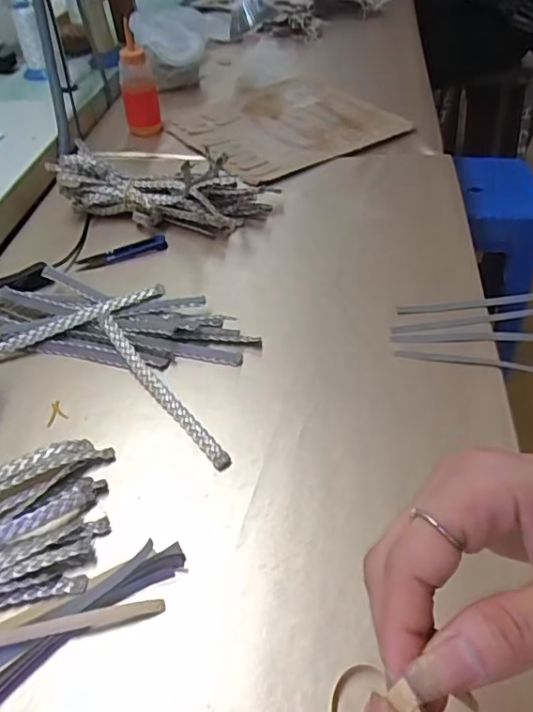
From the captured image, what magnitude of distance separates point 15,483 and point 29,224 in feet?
1.251

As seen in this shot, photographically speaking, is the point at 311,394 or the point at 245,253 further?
the point at 245,253

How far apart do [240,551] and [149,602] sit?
65 mm

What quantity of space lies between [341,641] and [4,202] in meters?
0.588

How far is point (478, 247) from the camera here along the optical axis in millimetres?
1179

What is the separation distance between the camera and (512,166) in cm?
126.6

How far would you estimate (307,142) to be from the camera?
77.3 centimetres

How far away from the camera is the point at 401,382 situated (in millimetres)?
462

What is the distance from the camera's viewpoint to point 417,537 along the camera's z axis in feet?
0.583

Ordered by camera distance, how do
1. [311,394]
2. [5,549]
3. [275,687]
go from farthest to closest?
[311,394]
[5,549]
[275,687]

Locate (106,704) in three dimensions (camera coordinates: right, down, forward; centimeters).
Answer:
(-9.1, 19.7, 31.0)

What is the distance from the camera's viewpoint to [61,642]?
332 mm

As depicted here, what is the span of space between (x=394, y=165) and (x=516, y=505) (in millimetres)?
631

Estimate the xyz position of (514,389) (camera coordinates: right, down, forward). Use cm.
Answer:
(56.0, 7.5, 123.8)

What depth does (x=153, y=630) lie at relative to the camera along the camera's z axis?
0.338 metres

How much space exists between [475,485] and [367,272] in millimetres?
424

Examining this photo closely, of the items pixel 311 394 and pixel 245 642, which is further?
pixel 311 394

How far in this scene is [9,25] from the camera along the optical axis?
0.956m

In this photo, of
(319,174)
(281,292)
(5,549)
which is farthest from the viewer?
(319,174)

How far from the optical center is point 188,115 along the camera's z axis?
2.755 feet

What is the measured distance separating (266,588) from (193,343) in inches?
9.00

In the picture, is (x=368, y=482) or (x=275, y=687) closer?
(x=275, y=687)

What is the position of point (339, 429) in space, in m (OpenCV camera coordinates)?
(0.057, 0.058, 0.432)
